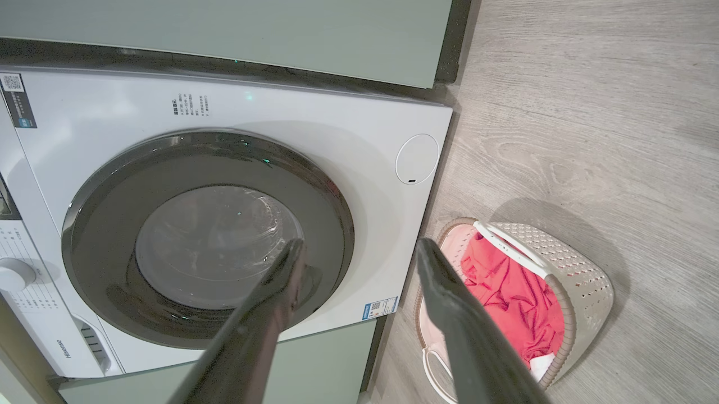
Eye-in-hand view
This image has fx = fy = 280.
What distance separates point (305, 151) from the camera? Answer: 0.503 metres
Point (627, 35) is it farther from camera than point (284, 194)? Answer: no
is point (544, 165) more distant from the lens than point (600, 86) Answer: yes
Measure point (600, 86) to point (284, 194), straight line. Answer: 0.509 metres
